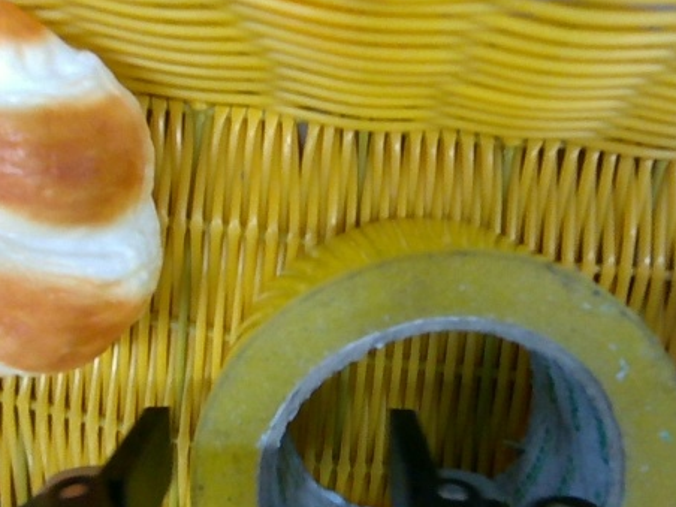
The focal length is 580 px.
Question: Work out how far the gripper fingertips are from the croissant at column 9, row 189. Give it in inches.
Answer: Roughly 4.0 inches.

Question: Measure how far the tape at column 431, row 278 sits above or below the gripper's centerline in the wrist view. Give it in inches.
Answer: Up by 2.3 inches.

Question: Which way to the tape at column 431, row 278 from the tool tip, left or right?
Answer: Right.

